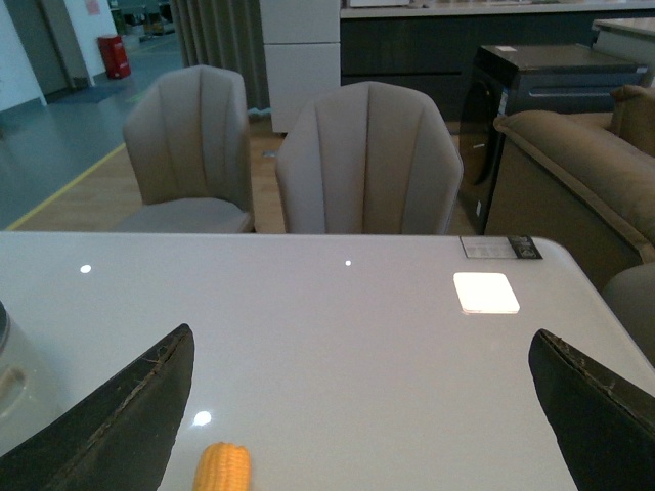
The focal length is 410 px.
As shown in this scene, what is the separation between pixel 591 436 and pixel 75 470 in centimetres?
9.1

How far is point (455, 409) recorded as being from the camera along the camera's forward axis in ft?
1.60

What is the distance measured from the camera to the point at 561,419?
8.6cm

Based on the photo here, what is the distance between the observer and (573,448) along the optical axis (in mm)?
83

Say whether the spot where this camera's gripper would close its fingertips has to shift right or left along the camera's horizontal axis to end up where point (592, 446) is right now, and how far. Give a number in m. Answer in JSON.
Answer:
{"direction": "right", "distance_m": 0.044}

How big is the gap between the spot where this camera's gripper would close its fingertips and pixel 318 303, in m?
0.56

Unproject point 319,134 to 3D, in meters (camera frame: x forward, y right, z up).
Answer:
(1.049, -0.021, 0.299)

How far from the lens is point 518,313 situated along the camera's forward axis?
629mm

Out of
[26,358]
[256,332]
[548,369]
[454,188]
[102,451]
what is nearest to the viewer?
[102,451]

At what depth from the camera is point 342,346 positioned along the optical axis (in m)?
0.58

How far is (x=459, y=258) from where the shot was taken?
0.76 m

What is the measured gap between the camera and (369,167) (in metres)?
1.09

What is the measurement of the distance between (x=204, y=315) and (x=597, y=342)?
1.904 feet

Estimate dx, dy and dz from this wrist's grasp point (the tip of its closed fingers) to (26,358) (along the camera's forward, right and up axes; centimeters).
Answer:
(31.1, -31.6, -8.8)

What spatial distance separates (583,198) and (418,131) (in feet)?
1.79

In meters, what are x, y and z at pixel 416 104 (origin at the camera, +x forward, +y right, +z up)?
(1.017, 0.220, 0.365)

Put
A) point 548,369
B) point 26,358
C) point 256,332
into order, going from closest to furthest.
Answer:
point 548,369 < point 26,358 < point 256,332

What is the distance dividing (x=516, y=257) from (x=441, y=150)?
1.235 feet

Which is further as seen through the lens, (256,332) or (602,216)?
(602,216)

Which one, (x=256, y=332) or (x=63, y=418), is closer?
(x=63, y=418)

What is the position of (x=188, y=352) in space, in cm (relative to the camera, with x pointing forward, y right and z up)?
(9.6, -3.3, -2.4)

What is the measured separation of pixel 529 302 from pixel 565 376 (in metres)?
0.63

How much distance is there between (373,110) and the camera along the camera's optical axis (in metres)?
1.04

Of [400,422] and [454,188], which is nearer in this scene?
[400,422]

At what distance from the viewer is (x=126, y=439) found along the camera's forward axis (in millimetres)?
71

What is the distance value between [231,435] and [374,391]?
0.583 ft

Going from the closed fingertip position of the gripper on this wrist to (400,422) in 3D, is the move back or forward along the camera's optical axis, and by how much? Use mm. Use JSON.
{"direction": "forward", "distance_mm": 373}
